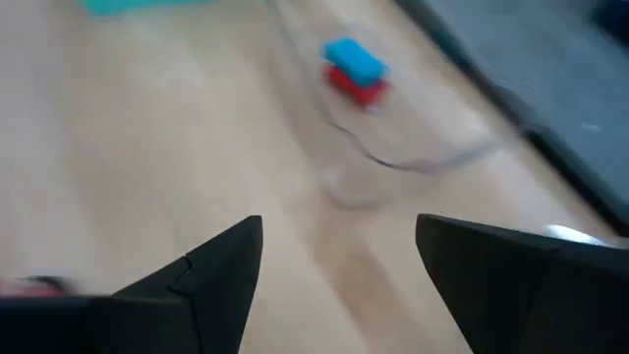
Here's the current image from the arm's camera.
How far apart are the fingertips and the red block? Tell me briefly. Around 25.0 cm to the red block.
